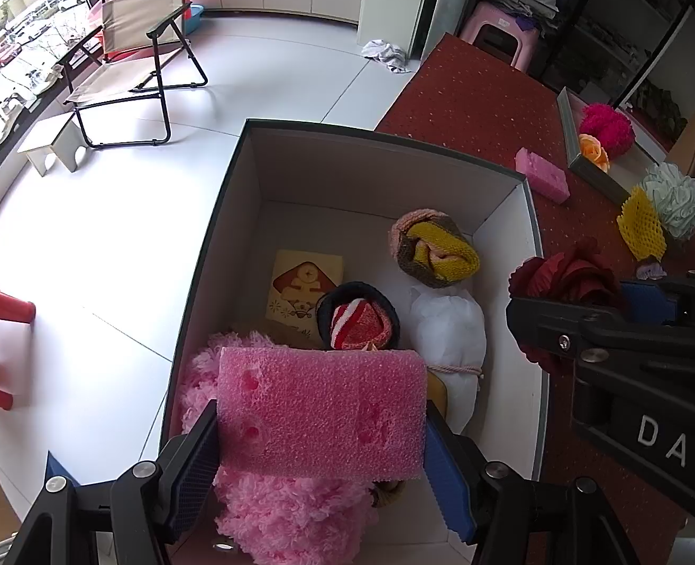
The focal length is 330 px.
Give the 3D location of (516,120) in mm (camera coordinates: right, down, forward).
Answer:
(246, -239, 384)

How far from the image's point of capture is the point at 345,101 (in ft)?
3.698

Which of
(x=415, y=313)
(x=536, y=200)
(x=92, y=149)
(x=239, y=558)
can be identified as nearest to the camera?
(x=239, y=558)

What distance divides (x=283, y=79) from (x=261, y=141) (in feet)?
3.999

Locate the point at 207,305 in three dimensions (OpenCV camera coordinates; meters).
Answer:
(-0.077, 0.012, 0.168)

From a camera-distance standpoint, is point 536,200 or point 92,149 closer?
point 536,200

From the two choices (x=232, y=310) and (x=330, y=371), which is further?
(x=232, y=310)

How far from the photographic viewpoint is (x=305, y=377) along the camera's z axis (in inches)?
3.86

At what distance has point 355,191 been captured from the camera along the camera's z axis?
25.6cm

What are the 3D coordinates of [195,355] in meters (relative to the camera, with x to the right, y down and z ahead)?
(-0.077, 0.036, 0.150)

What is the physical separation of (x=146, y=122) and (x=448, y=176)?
4.266 ft

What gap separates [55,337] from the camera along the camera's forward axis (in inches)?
27.45

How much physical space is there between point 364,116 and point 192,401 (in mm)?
1198

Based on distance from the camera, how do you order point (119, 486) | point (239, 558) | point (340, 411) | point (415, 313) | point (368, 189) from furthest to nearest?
point (368, 189) > point (415, 313) > point (239, 558) > point (340, 411) > point (119, 486)

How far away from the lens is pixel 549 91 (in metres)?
0.447

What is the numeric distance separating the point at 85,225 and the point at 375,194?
1.089m

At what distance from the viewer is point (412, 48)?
4.162 ft

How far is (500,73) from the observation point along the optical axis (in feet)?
1.415

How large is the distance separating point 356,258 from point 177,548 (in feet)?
0.821

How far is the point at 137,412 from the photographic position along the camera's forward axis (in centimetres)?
66.9

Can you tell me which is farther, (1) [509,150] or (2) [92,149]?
(2) [92,149]

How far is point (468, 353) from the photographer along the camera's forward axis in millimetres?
197

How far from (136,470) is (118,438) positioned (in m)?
0.872
